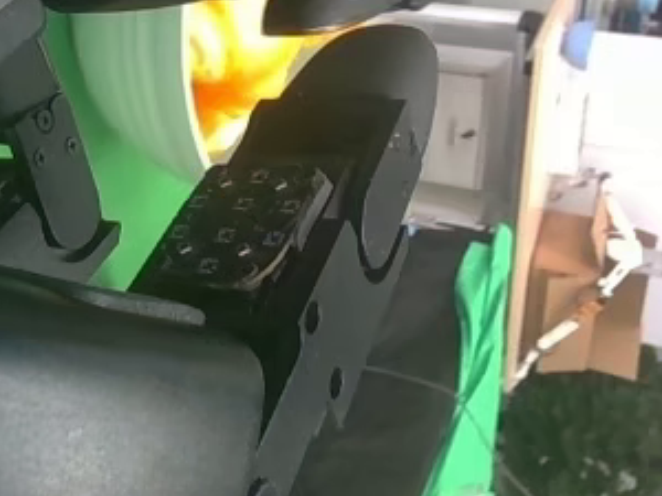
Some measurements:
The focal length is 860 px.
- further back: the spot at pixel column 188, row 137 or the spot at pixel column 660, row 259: spot at pixel column 660, row 259
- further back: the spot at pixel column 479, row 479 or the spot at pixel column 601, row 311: spot at pixel column 601, row 311
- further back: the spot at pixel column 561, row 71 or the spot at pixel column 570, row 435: spot at pixel column 570, row 435
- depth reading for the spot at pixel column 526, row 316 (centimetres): 239
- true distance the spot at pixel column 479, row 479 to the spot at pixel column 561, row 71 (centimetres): 127
